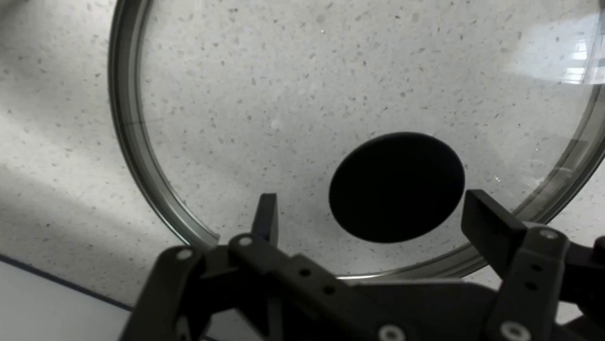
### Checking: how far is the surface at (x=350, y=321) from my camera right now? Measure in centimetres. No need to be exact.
About 7cm.

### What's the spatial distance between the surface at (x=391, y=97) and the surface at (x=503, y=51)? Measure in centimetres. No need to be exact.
Roughly 6cm in a straight line.

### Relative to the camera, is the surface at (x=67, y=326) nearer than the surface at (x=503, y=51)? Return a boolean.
false

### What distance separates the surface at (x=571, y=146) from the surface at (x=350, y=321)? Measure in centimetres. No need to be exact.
My estimate is 22cm.

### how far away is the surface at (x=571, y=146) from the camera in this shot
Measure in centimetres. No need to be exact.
Maybe 22cm.

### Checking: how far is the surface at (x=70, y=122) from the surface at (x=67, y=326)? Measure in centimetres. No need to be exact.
roughly 16cm

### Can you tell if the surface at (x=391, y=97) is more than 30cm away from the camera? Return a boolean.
false

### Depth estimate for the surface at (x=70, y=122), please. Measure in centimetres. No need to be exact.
Roughly 20cm.

